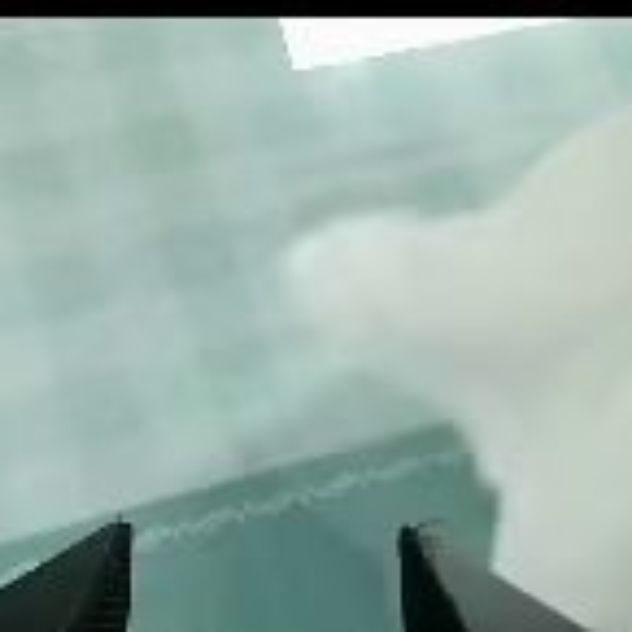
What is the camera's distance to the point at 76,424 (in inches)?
21.50

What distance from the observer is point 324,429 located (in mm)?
564

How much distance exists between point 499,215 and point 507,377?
10.4 cm

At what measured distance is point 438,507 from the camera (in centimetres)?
55.4

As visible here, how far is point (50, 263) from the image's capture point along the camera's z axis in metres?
0.584

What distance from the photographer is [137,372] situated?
0.563 meters

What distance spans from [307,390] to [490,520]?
121 mm

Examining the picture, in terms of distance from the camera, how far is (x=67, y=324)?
569mm

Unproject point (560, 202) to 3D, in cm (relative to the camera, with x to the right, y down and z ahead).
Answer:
(14.7, -6.8, 64.5)

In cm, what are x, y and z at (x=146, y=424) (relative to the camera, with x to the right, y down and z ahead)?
(-9.0, 5.8, 55.1)

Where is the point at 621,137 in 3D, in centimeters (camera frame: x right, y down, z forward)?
(19.1, -11.1, 67.3)

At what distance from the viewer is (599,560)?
0.553m

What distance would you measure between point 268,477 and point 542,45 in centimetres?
34.3

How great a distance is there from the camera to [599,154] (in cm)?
66.4

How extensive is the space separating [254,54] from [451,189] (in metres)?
0.149

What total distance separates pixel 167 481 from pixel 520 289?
0.766 ft

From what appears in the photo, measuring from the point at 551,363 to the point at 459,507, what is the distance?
103 millimetres

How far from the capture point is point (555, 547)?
553 millimetres
